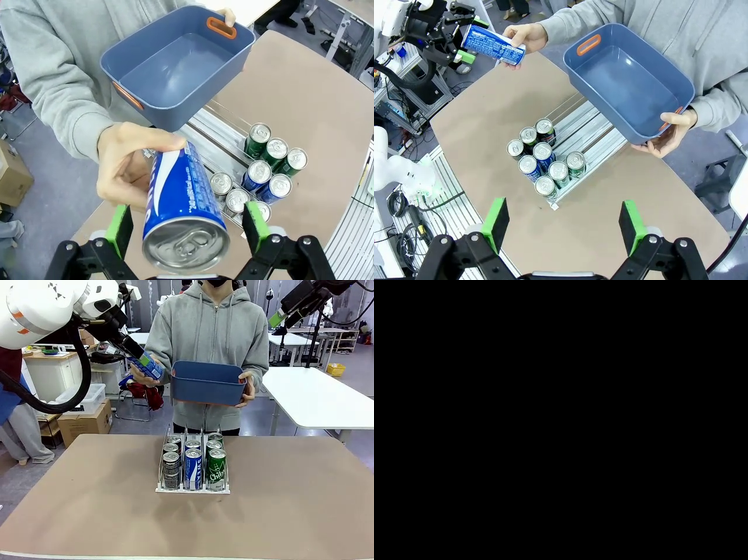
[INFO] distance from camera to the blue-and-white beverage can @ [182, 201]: 0.11 meters.
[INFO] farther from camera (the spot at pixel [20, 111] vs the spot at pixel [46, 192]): The spot at pixel [20, 111].
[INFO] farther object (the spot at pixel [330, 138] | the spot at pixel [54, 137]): The spot at pixel [54, 137].
